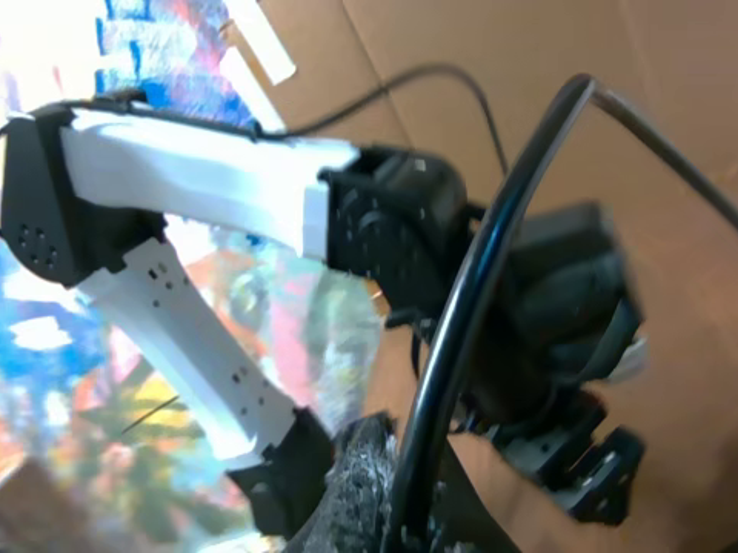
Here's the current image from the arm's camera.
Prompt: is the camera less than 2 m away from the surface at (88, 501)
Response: Yes

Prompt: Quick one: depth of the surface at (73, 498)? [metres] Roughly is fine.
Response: 1.35 m

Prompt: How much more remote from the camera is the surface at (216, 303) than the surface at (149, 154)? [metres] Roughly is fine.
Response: 0.81 m

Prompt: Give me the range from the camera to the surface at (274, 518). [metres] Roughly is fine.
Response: 0.43 m

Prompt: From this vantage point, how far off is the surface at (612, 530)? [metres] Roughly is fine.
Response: 0.38 m

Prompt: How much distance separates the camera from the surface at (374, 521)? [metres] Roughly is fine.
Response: 0.06 m

